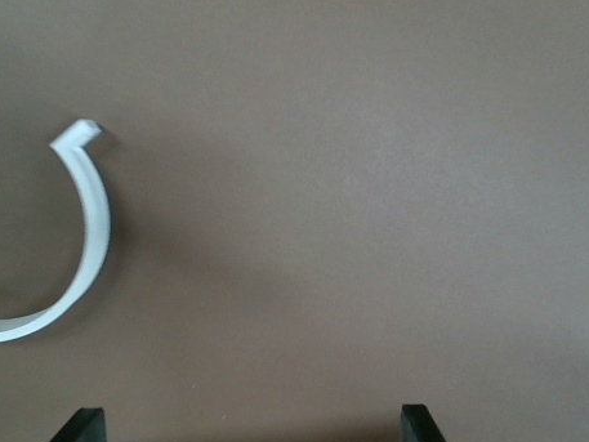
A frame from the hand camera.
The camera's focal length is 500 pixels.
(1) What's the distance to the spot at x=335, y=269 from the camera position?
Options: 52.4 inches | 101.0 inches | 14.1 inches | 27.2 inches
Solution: 14.1 inches
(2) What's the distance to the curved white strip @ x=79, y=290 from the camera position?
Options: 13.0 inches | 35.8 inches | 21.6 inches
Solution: 13.0 inches
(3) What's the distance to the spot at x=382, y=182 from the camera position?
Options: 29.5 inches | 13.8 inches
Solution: 13.8 inches
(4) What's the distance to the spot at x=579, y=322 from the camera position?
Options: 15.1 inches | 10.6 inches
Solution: 15.1 inches
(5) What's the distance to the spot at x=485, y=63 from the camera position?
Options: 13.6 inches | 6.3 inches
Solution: 13.6 inches
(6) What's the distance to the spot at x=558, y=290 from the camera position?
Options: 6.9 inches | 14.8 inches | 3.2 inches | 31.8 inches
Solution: 14.8 inches
